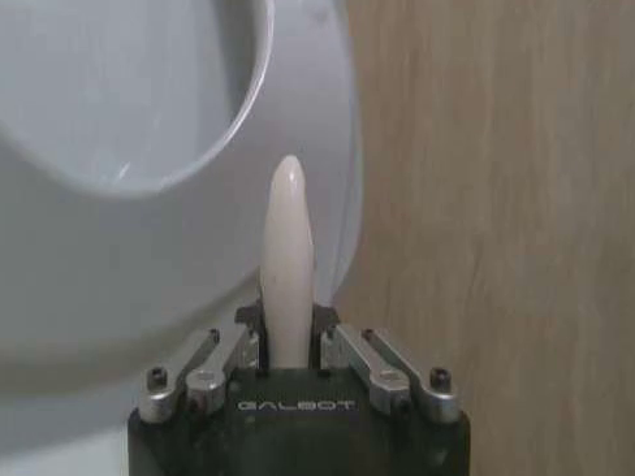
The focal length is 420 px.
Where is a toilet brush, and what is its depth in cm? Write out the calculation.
Position in the image: (286, 262)
Opposite edges: (262, 262), (314, 262)
Apparent span = 314 - 262 = 52 px
Real span ≈ 2.2 cm
Distance from the camera = focal length × real span / apparent span = 420 × 2.2 / 52 = 17.8 cm
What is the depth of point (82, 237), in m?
0.21
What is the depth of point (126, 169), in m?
0.27
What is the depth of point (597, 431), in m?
0.45
